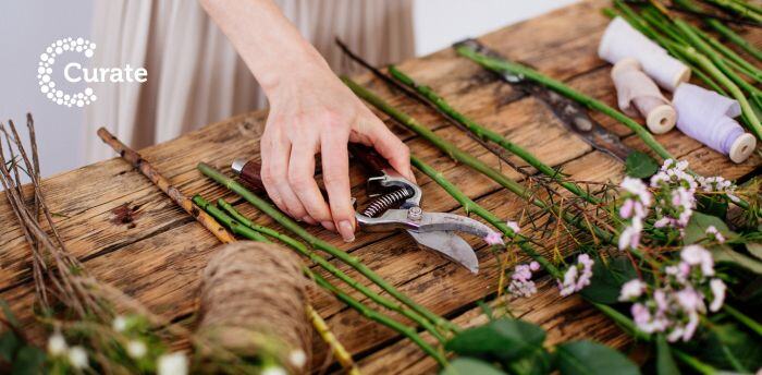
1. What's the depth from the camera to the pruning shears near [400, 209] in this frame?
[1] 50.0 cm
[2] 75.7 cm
2
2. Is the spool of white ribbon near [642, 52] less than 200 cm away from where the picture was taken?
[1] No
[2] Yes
2
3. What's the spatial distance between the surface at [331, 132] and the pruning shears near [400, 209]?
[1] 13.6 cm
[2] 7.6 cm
2
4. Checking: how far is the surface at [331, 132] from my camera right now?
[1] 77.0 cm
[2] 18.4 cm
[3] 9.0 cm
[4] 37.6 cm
1
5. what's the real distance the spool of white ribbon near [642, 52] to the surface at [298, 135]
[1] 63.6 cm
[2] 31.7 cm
2
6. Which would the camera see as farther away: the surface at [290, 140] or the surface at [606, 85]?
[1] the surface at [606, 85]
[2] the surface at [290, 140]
1
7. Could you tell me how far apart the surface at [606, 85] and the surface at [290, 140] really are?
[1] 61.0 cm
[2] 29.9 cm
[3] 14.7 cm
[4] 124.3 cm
2
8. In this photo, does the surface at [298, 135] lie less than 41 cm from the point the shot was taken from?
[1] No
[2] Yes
1
